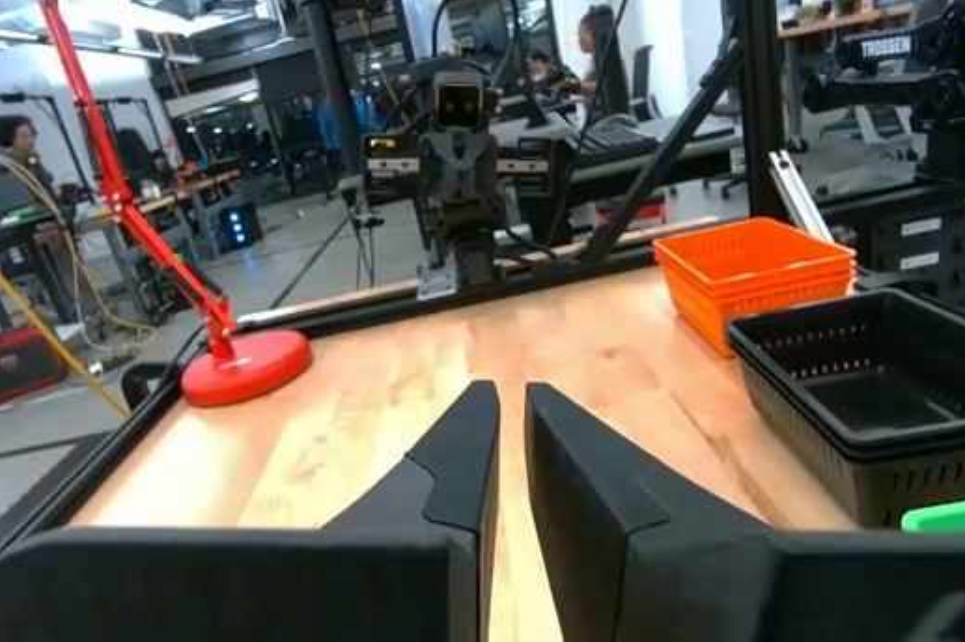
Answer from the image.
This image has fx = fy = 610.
tool tip to the black basket at column 896, row 390 along axis: 256 mm
the black basket at column 896, row 390 left-right offset: 282 mm right
